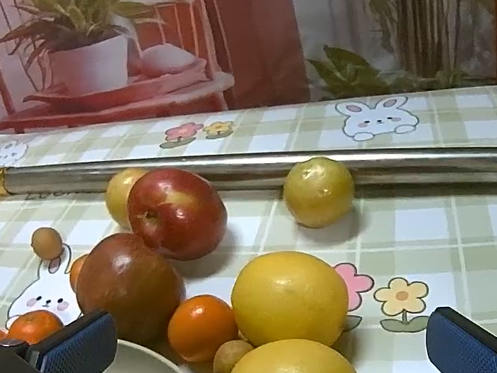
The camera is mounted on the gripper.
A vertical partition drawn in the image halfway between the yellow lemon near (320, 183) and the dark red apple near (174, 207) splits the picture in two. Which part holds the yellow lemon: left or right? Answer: Right.
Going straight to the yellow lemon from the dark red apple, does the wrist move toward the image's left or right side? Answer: Right.
